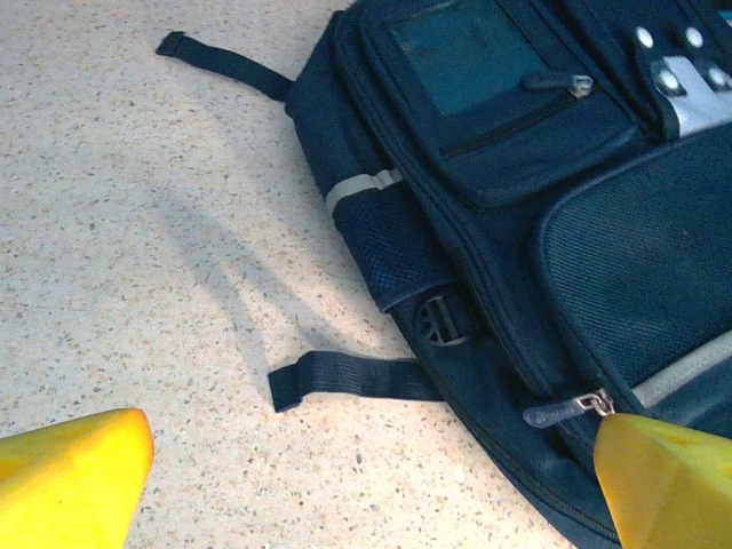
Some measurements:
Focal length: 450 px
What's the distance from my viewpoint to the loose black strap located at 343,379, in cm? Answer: 26.6 centimeters.
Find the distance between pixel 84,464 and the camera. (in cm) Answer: 7.4 centimeters.
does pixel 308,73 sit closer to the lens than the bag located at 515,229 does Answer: Nope.
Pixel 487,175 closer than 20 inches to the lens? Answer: Yep.
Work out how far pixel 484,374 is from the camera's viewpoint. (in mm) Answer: 252 millimeters.
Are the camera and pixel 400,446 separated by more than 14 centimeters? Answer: Yep.
